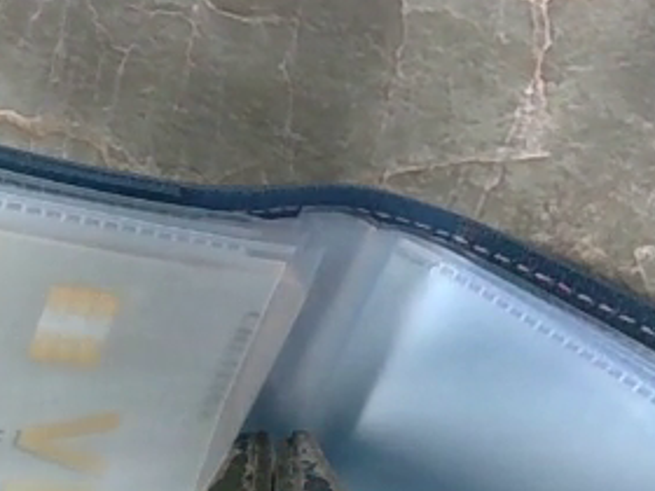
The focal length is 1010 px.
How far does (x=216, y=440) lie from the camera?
135 millimetres

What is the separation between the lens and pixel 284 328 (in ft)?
0.45

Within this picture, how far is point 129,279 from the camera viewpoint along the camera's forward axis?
0.386 feet

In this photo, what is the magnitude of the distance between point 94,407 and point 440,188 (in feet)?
0.22

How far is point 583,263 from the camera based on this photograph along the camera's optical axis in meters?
0.15

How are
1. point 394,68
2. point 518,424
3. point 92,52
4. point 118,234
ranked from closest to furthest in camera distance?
point 118,234 → point 518,424 → point 394,68 → point 92,52

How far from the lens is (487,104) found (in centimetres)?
16.0

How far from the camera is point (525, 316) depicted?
144 mm

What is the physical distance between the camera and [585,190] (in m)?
0.15

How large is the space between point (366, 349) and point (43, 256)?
5.4 centimetres

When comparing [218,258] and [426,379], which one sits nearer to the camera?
[218,258]

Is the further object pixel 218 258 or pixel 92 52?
pixel 92 52

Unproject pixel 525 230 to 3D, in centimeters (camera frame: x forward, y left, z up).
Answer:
(15.5, -3.0, 0.2)

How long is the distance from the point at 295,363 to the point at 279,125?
0.172 ft

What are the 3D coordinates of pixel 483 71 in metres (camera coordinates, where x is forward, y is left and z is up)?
(0.161, -0.024, 0.027)

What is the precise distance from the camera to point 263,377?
0.451 feet

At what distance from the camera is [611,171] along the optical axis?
149mm

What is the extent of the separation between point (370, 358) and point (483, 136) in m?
0.04

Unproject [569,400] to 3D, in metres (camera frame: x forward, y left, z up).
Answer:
(0.139, -0.033, -0.022)

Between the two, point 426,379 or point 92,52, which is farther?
point 92,52

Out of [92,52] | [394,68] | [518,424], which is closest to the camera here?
[518,424]

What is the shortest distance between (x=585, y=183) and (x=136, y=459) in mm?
76

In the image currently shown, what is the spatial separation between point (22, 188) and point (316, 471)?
0.159ft
